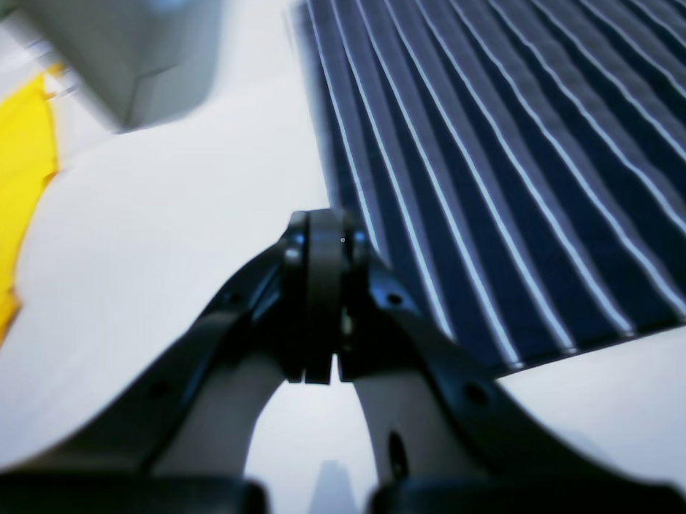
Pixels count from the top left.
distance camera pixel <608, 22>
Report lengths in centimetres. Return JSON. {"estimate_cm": 28.7}
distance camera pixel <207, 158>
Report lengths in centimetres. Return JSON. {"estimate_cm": 35.4}
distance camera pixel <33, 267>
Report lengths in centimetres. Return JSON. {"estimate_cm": 36.4}
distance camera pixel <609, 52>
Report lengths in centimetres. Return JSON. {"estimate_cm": 27.5}
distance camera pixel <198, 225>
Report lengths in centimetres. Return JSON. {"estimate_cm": 31.9}
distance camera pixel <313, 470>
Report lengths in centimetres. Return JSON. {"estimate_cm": 20.9}
